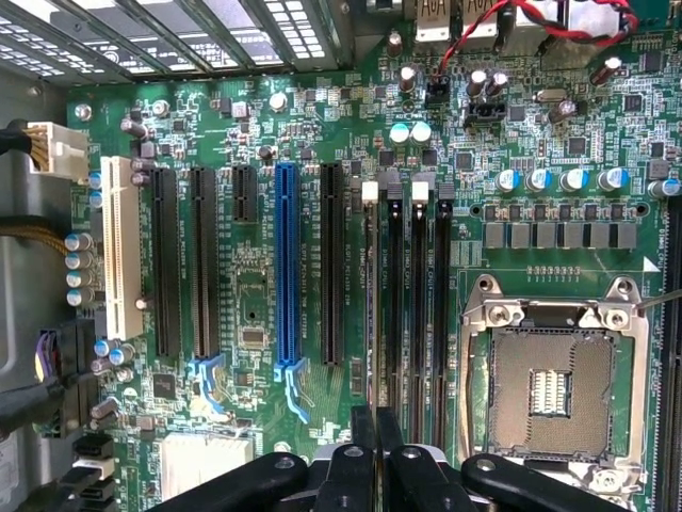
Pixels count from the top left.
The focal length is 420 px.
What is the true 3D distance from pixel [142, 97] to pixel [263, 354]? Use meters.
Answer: 0.139
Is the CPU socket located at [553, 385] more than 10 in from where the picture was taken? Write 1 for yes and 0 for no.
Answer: 0
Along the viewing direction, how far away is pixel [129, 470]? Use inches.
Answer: 8.6
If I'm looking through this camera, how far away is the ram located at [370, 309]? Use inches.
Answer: 7.5
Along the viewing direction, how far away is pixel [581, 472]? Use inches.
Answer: 7.1
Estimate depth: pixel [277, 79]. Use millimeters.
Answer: 193
